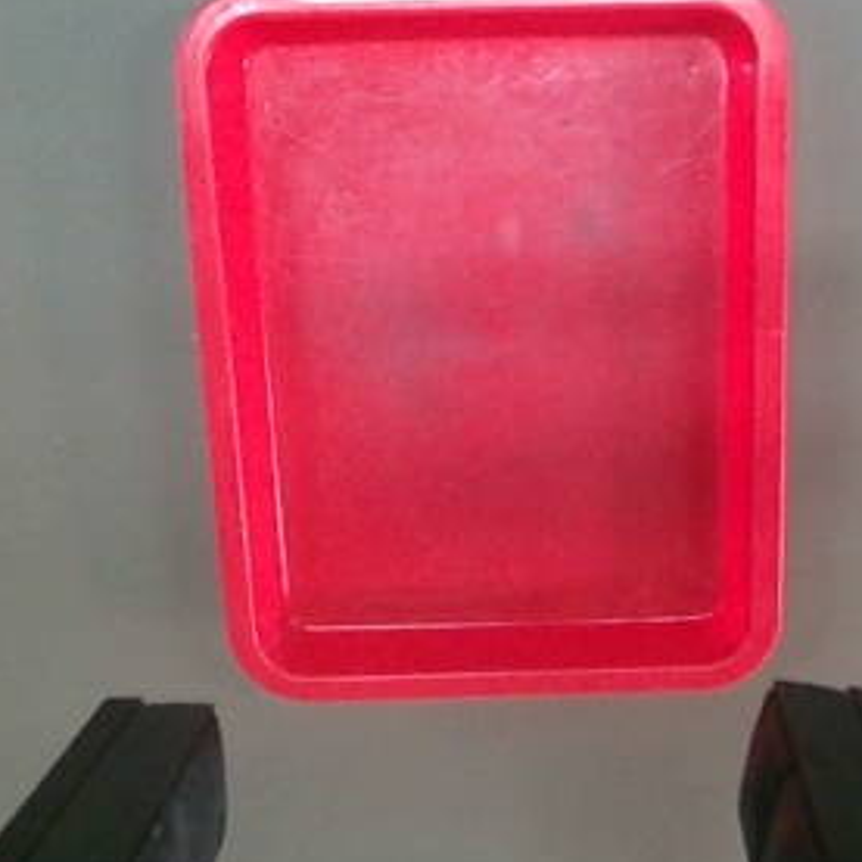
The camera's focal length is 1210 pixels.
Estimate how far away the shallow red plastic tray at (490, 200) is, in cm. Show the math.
Physical span ≈ 26.1 cm
Edges: (203, 344), (782, 331)
Apparent span = √((782 - 203)² + (344 - 331)²) = 579 px
Depth = focal length · physical span / apparent span = 1210 · 26.1 / 579 = 54.5 cm
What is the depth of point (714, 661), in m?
0.576
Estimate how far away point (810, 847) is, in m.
0.188
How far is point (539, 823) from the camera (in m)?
0.628
